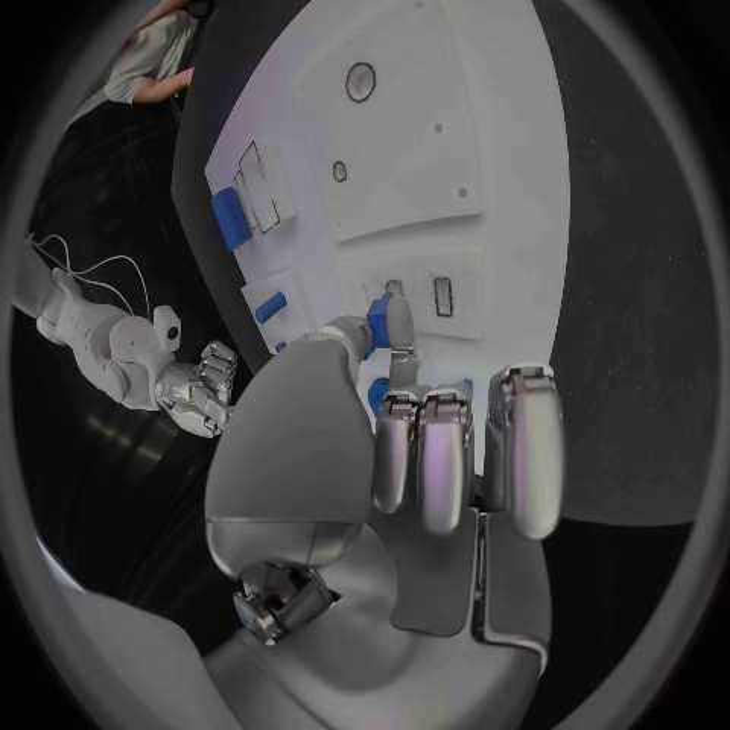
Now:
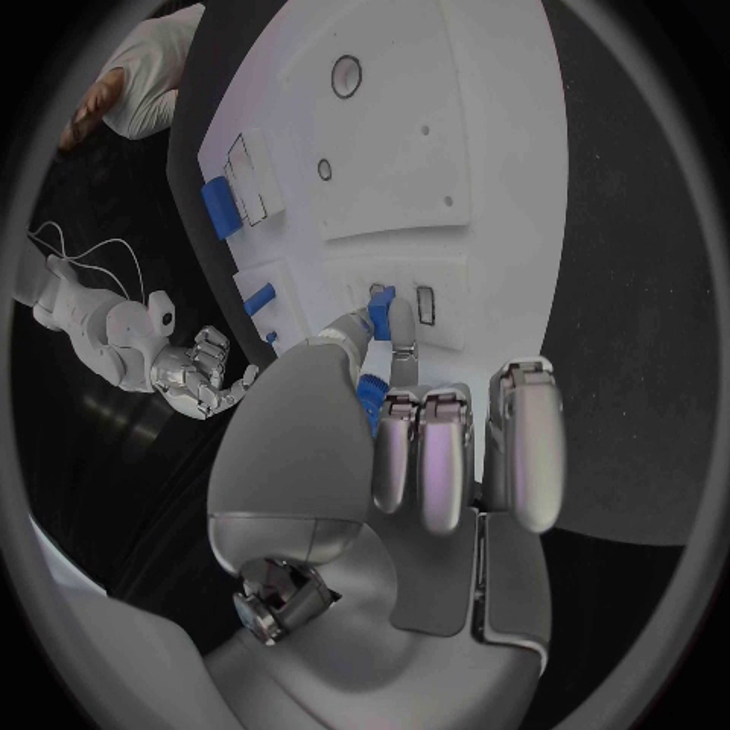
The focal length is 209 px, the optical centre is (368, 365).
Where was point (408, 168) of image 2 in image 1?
[422, 164]
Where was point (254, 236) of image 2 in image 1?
[264, 245]
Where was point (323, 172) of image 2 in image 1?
[338, 174]
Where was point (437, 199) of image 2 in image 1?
[451, 192]
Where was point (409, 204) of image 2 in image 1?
[424, 198]
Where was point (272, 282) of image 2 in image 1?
[283, 290]
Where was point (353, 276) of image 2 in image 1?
[369, 275]
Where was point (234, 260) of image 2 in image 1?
[242, 273]
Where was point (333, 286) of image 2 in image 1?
[348, 288]
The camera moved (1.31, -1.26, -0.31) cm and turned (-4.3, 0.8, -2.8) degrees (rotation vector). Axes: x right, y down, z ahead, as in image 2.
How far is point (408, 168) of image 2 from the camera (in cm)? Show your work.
In image 1: (422, 164)
Lens distortion: too large to triangulate
Estimated depth: about 9.6 cm
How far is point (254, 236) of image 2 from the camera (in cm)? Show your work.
In image 1: (264, 245)
Lens distortion: too large to triangulate
Estimated depth: about 18.6 cm
